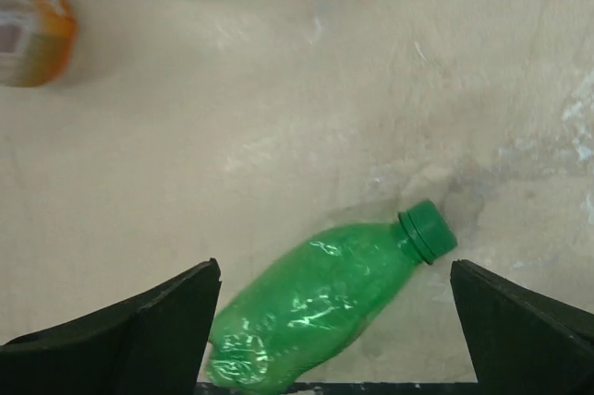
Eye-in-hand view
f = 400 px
Prompt: Scanning this photo from top to bottom, which of the green cap at pixel (428, 231) or the green bottle at pixel (303, 311) do you reach last?
Response: the green bottle

Prompt: If you scanned the image starting at its left edge, which would you reach last, the green bottle at pixel (303, 311) or the green cap at pixel (428, 231)?
Response: the green cap

Prompt: If objects are stored in an array ordered by image column, with index 0 at the left, which gets the last index: the orange-label bottle at pixel (9, 23) or the green bottle at pixel (303, 311)?
Response: the green bottle

Prompt: Turning the camera which way, left or right, would fail to move the green cap at pixel (428, 231) toward the centre of the frame?
Response: left

